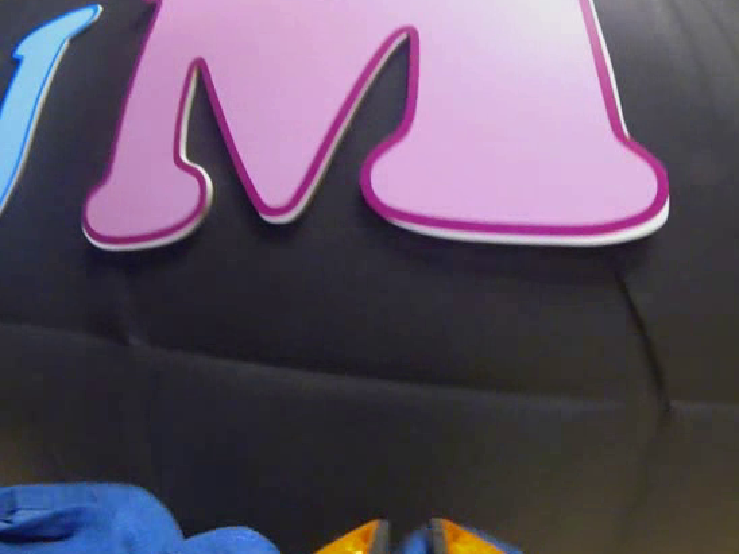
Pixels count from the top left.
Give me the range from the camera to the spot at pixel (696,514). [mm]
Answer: 169 mm
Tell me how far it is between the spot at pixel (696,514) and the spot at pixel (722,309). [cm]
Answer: 14.7 cm
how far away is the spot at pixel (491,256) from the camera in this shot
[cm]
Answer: 19.0 cm
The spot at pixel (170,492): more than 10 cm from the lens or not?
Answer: yes
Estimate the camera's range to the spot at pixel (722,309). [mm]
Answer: 165 mm
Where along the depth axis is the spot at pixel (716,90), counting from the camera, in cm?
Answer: 15.8 cm
